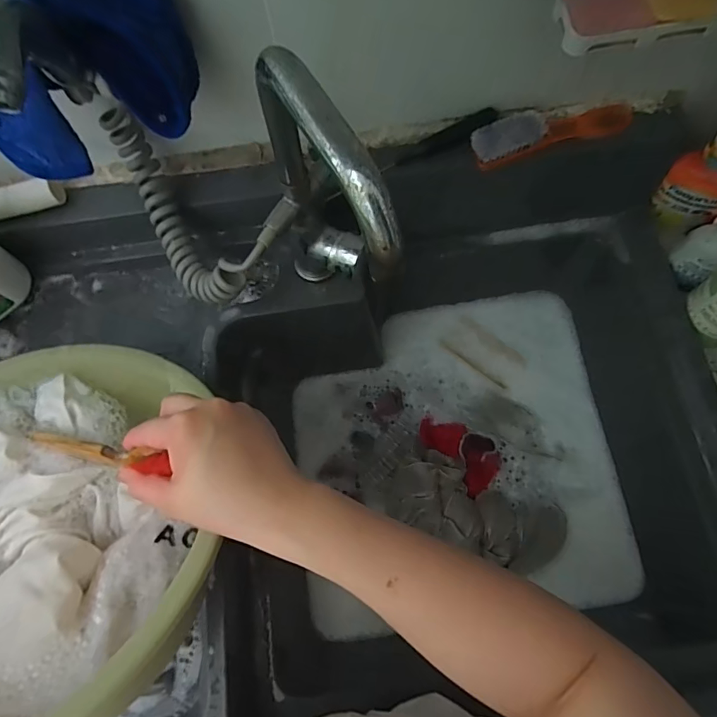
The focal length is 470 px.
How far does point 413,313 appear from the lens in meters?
0.759

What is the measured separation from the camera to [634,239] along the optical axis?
635mm

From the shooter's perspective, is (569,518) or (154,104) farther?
(569,518)

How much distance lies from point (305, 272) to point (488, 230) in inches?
10.70

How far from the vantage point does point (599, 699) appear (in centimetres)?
26.0

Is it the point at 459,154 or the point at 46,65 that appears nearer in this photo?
the point at 46,65

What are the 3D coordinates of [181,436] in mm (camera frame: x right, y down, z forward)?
(-110, 49, 290)

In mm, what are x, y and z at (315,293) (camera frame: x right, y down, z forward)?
(-51, -78, 556)

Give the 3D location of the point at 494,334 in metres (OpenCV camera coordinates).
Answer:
(0.216, -0.039, 0.743)

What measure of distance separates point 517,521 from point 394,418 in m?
0.226

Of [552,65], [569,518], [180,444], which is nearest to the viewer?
[180,444]

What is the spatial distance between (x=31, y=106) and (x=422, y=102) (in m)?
0.376

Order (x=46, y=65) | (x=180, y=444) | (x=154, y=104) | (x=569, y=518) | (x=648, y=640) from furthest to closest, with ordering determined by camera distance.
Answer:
(x=569, y=518) > (x=648, y=640) > (x=154, y=104) > (x=46, y=65) > (x=180, y=444)

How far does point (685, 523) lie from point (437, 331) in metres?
0.406

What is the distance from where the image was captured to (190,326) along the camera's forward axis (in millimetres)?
583

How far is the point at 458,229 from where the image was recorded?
0.610 meters

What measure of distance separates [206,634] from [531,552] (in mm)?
431

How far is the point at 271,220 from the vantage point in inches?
16.91

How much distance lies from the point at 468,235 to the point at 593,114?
0.192m

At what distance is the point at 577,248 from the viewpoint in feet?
2.311

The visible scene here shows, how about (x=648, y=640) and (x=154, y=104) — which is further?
(x=648, y=640)

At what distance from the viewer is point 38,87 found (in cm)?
34.5

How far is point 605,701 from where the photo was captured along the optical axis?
0.848 feet
